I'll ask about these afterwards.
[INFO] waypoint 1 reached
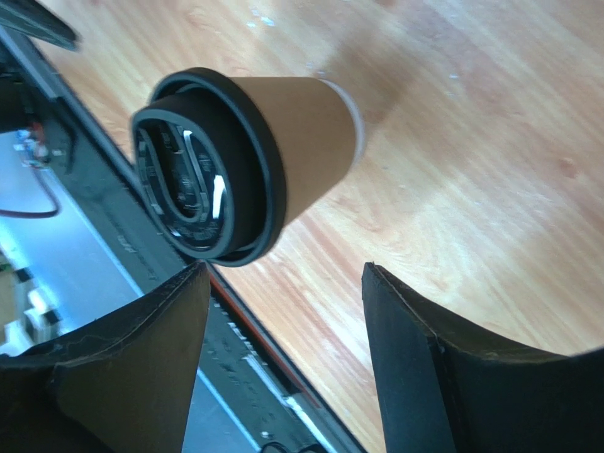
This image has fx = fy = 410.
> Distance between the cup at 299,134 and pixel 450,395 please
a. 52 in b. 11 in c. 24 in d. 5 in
d. 5 in
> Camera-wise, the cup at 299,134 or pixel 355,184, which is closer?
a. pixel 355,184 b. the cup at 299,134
b. the cup at 299,134
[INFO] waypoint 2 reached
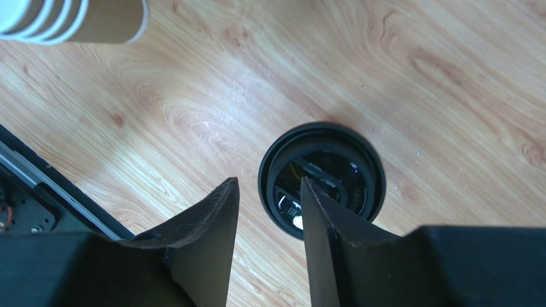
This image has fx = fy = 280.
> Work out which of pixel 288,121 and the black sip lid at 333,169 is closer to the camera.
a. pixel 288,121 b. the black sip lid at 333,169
b. the black sip lid at 333,169
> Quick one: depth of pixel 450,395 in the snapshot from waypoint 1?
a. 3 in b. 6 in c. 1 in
a. 3 in
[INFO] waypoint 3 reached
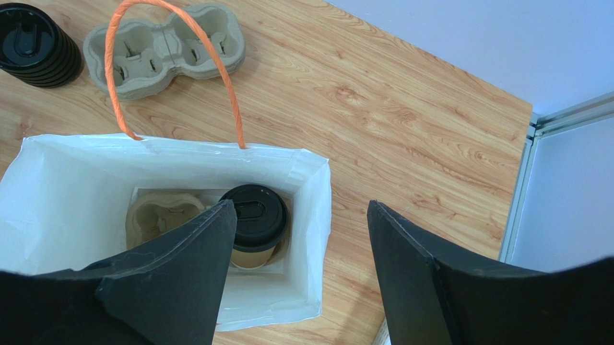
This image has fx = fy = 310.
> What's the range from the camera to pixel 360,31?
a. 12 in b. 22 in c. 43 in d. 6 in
b. 22 in
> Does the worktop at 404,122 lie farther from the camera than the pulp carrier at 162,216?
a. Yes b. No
a. Yes
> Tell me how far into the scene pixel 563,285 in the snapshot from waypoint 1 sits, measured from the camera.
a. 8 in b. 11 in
a. 8 in
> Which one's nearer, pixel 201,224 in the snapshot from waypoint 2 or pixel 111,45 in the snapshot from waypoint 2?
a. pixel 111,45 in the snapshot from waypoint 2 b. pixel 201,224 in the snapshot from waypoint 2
b. pixel 201,224 in the snapshot from waypoint 2
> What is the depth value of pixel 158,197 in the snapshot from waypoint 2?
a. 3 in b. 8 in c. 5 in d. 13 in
d. 13 in
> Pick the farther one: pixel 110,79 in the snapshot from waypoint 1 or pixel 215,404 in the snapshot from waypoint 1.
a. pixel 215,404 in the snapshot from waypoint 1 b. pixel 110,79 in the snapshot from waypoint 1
a. pixel 215,404 in the snapshot from waypoint 1
